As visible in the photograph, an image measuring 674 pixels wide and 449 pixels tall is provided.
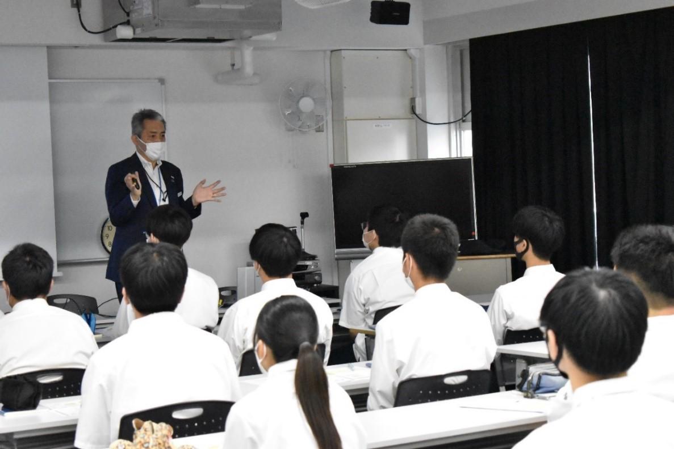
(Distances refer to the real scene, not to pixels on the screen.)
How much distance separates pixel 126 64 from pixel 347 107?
1753 millimetres

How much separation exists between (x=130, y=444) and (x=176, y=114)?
485 cm

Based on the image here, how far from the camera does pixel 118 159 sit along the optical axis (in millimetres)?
6230

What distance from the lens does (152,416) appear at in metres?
2.35

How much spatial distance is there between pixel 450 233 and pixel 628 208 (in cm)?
308

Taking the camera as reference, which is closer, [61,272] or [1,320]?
[1,320]

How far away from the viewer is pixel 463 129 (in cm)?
727

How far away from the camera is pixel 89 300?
546 centimetres

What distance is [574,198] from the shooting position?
20.5ft

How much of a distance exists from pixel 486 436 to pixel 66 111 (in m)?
4.42

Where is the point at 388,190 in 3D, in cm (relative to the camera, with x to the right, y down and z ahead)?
(39, -26, 680)

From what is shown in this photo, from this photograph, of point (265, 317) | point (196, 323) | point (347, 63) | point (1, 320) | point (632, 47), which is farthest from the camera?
point (347, 63)

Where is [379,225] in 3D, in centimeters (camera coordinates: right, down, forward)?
(23, 0, 489)

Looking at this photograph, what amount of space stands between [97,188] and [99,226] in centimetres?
27

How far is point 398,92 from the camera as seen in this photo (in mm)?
7254

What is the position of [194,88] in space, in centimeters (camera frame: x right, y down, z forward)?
(-106, -101, 658)

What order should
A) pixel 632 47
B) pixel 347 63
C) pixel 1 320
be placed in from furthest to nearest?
pixel 347 63 → pixel 632 47 → pixel 1 320

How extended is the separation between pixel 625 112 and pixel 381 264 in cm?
225

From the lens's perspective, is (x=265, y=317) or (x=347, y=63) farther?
(x=347, y=63)

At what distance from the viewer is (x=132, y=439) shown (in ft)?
7.75

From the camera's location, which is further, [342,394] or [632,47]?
[632,47]

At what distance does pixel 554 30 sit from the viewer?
633 cm

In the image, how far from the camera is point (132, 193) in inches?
197
